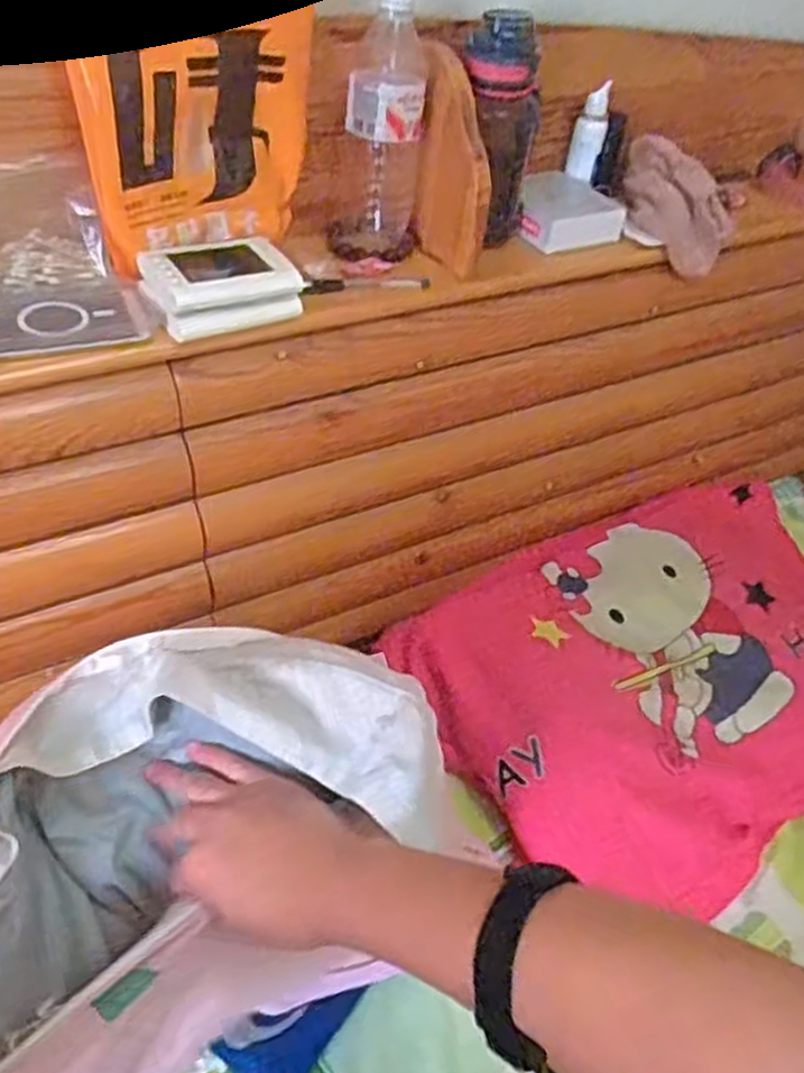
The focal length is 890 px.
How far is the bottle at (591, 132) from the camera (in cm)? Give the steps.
Edges: (607, 79), (577, 180)
Actual size ≈ 11.0 cm
Size in pixels = sqrt((607 - 577)^2 + (180 - 79)^2) = 105 px
Distance = focal length * actual size / size in pixels = 890 * 11.0 / 105 = 93.2 cm
